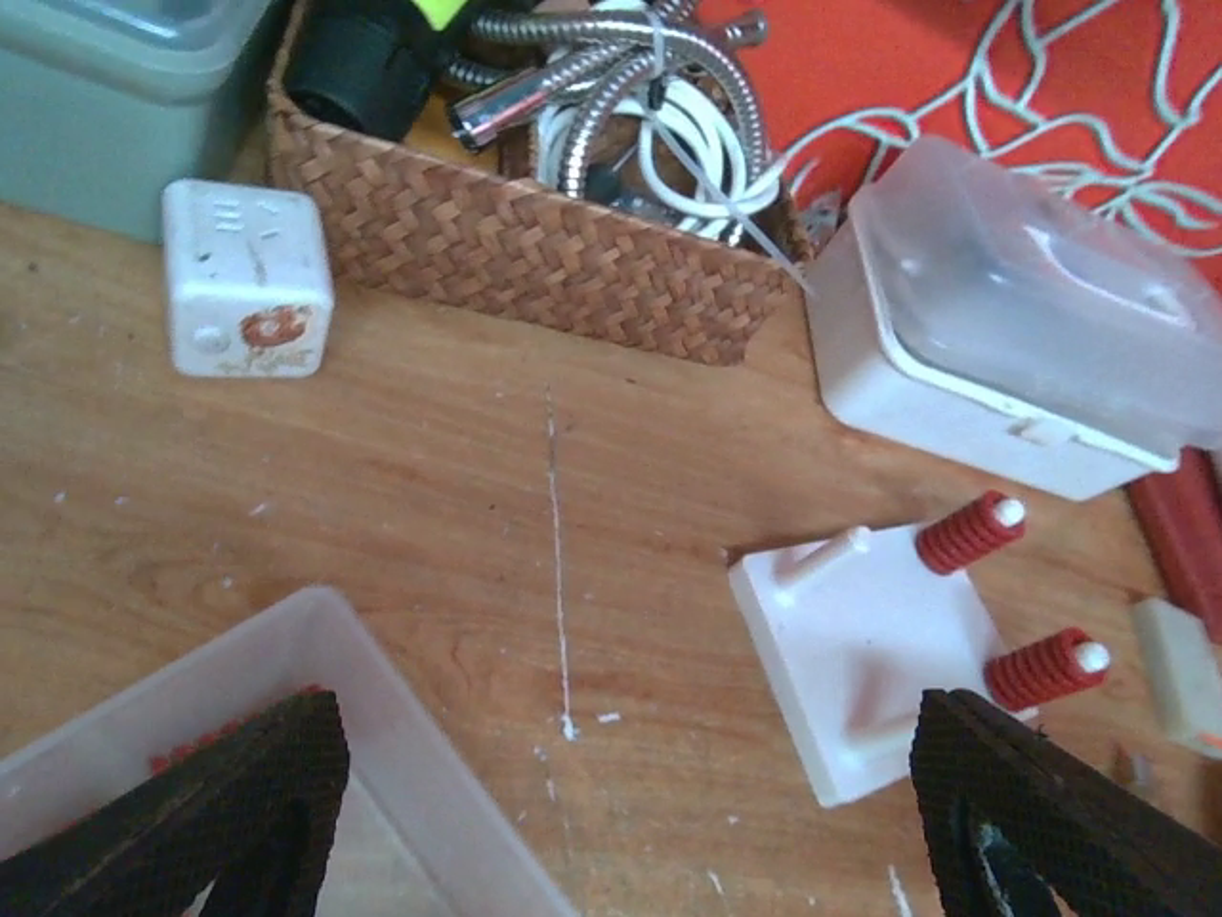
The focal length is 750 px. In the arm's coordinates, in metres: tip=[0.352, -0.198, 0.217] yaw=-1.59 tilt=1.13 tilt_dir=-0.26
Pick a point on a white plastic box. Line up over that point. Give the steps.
White plastic box: pixel (999, 329)
Where the gripper would land: (359, 890)
Error right in the picture ≈ 0.267 m
Error up in the picture ≈ 0.271 m
Picture right, in the arm's axes = (cos(yaw), sin(yaw)) = (cos(-1.59), sin(-1.59)) = (-0.019, -1.000)
Picture up, in the arm's axes = (-sin(yaw), cos(yaw)) = (1.000, -0.019)
Move = error right × picture right + error up × picture up = 0.267 × (-0.019, -1.000) + 0.271 × (1.000, -0.019) = (0.266, -0.272) m
Target = tip + move = (0.352, -0.198) + (0.266, -0.272) = (0.618, -0.470) m
Distance to move = √(0.266² + (-0.272)²) = 0.380 m
Lined up before moving (within 0.02 m)? 0.380 ≥ 0.02, so no
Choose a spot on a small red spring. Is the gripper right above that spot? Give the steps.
Small red spring: pixel (986, 524)
Where the gripper would land: (359, 890)
Error right in the picture ≈ 0.277 m
Error up in the picture ≈ 0.176 m
Picture right, in the arm's axes = (cos(yaw), sin(yaw)) = (cos(-1.59), sin(-1.59)) = (-0.019, -1.000)
Picture up, in the arm's axes = (-sin(yaw), cos(yaw)) = (1.000, -0.019)
Move = error right × picture right + error up × picture up = 0.277 × (-0.019, -1.000) + 0.176 × (1.000, -0.019) = (0.171, -0.280) m
Target = tip + move = (0.352, -0.198) + (0.171, -0.280) = (0.523, -0.478) m
Distance to move = √(0.171² + (-0.280)²) = 0.328 m
Lined up (within 0.02 m)? 0.328 ≥ 0.02, so no
